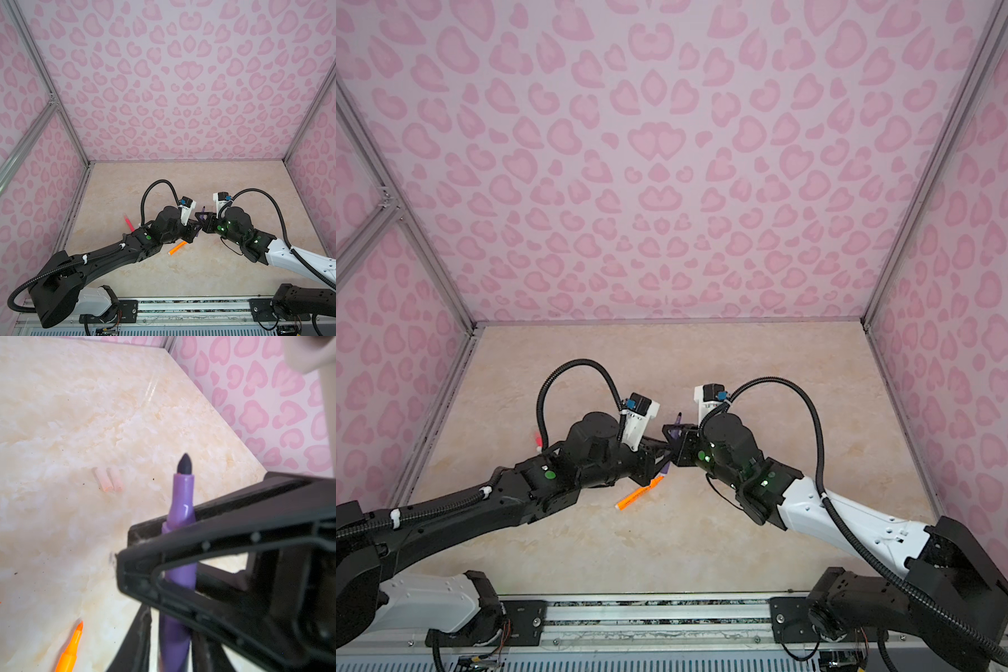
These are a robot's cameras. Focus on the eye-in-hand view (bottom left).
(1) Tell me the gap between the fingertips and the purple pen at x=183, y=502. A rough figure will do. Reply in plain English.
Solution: The purple pen at x=183, y=502 lies roughly 6 centimetres from the fingertips.
